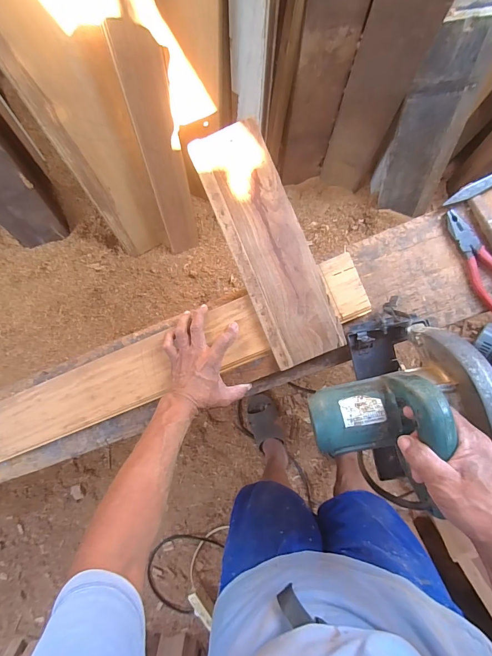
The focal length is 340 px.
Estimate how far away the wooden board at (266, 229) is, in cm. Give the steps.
Endpoints: (218, 130), (314, 358)
Actual size: about 40.2 cm
Size in pixels = sqrt((314 - 218)^2 + (358 - 130)^2) = 247 px
Distance = focal length * actual size / size in pixels = 340 * 40.2 / 247 = 55.3 cm
